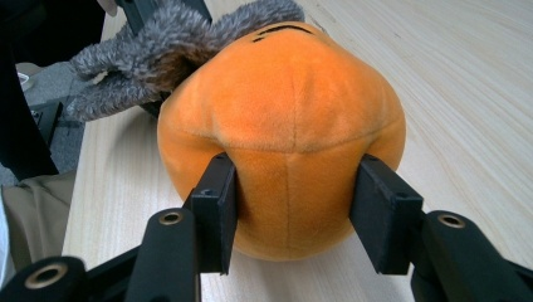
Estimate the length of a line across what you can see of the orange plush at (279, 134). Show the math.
Real size ≈ 6.8 cm
Opposite edges: (205, 65), (351, 201)
Size in pixels = √((351 − 205)² + (201 − 65)²) = 200 px
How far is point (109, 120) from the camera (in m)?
0.238
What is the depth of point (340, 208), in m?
0.091
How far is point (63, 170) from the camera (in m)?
1.041
